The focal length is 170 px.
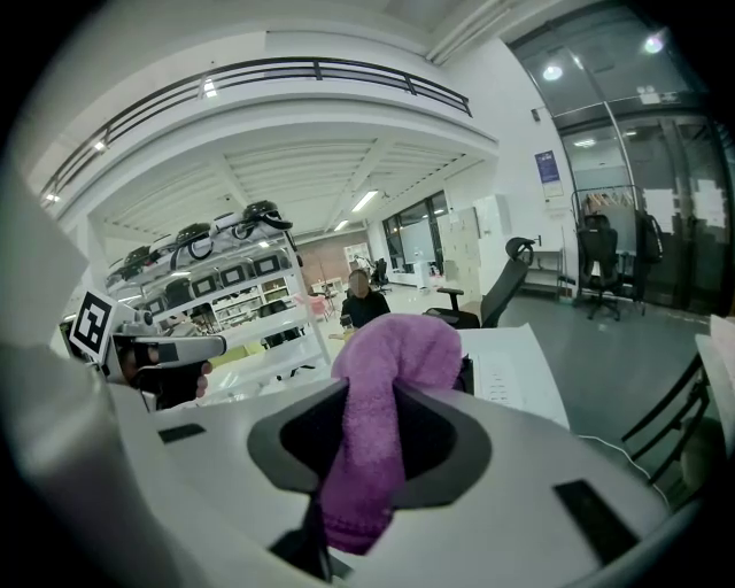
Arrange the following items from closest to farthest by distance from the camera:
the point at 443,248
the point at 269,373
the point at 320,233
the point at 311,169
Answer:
the point at 269,373, the point at 311,169, the point at 443,248, the point at 320,233

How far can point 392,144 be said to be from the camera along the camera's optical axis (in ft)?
5.731

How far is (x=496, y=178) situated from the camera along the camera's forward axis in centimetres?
222.9

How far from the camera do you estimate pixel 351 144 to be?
6.054 feet

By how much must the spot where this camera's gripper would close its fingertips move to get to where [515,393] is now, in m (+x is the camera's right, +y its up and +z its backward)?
(0.264, -0.124, -0.131)

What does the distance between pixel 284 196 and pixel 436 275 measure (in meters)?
3.979

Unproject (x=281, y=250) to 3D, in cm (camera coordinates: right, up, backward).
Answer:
(-79.9, 39.1, -139.2)

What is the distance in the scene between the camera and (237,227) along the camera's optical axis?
40.30 inches

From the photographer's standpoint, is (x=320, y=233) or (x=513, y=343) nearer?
(x=513, y=343)

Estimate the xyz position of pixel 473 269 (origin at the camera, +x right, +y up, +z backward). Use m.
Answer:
(1.817, 0.477, -2.876)

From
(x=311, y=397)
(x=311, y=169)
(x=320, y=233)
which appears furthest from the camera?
(x=320, y=233)

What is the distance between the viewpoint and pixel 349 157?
2173mm

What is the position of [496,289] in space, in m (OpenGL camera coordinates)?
(0.880, 0.040, -1.089)

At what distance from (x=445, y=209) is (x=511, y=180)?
1.826 m

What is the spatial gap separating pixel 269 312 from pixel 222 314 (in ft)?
17.190

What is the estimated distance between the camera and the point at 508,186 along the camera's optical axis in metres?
2.118

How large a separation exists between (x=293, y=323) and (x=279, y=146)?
77.98 inches

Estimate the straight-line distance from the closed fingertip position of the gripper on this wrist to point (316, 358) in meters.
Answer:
1.531

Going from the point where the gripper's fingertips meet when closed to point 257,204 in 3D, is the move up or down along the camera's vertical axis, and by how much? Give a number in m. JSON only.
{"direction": "up", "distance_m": 0.771}

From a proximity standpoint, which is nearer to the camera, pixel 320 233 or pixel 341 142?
pixel 341 142

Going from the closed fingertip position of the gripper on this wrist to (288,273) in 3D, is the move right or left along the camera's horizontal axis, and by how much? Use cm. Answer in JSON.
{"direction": "left", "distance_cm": 65.8}

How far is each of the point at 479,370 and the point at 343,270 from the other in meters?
5.697

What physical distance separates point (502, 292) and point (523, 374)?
2.541ft

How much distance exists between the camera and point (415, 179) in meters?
3.543

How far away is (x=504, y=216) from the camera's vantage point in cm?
225.6

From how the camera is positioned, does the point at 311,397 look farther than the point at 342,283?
No

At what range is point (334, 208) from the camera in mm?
4179
